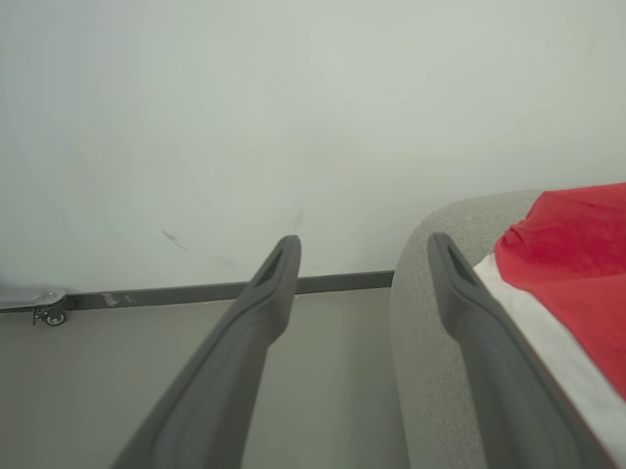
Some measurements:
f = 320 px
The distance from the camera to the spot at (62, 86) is 59.6 cm.
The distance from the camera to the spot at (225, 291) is 79.7 cm.
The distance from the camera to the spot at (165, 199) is 68.9 cm.
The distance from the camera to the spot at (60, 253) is 76.8 cm.
